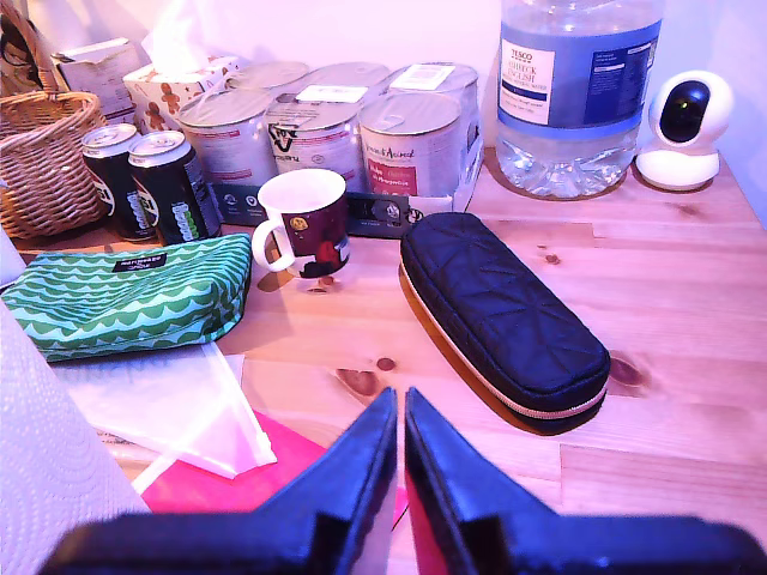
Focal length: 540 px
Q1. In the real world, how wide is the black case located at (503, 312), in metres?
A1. roughly 0.096 metres

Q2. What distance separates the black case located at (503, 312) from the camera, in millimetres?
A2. roughly 400 millimetres

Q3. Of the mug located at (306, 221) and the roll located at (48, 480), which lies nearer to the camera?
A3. the roll

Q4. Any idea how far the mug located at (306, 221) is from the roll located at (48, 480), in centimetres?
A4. roughly 31.3 centimetres

